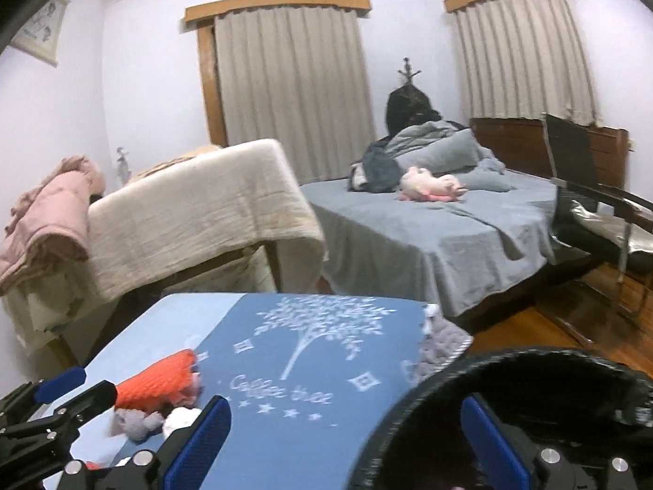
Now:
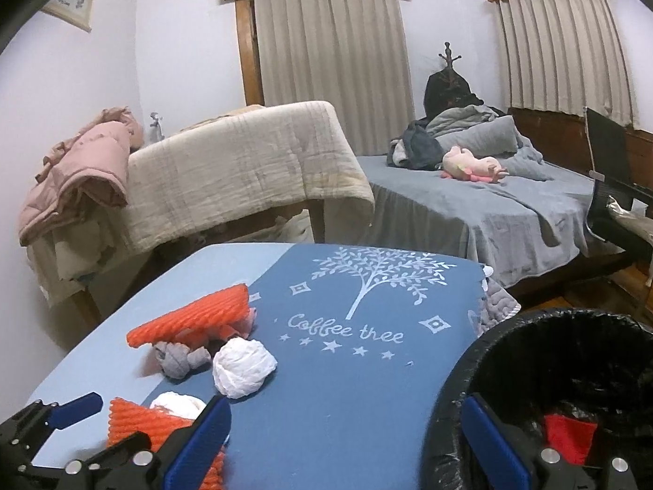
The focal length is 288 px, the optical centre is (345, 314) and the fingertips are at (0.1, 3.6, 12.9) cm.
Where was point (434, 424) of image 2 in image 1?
[347, 489]
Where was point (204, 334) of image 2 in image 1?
[156, 399]
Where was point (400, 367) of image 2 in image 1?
[325, 429]
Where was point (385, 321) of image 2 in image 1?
[317, 381]
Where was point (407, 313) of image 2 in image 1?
[338, 371]
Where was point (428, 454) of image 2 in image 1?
out of view
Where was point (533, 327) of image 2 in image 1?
[467, 377]
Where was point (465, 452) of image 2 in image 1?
out of view
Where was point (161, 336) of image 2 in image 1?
[120, 404]
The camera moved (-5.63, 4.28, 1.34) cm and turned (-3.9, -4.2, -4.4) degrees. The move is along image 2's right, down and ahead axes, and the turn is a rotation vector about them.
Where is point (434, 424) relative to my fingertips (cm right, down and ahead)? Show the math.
Match in image 1: (347, 489)
Lens distortion: too large to triangulate
Estimated depth ≈ 18.5 cm
Right of the camera ≈ 6.3 cm
Down from the camera ≈ 7.7 cm
From the fingertips = (right, down, depth) - fingertips = (6.3, 7.7, 18.5) - (0.1, 3.6, 12.9) = (6.2, 4.1, 5.6) cm
Between the fingers? no
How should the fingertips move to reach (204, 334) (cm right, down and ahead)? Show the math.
Match in image 1: (156, 399)
Lens distortion: too large to triangulate
Estimated depth ≈ 28.6 cm
Right of the camera ≈ -15.3 cm
Down from the camera ≈ 2.1 cm
From the fingertips = (right, down, depth) - fingertips = (-15.3, 2.1, 28.6) - (0.1, 3.6, 12.9) = (-15.4, -1.5, 15.7) cm
Between the fingers? no
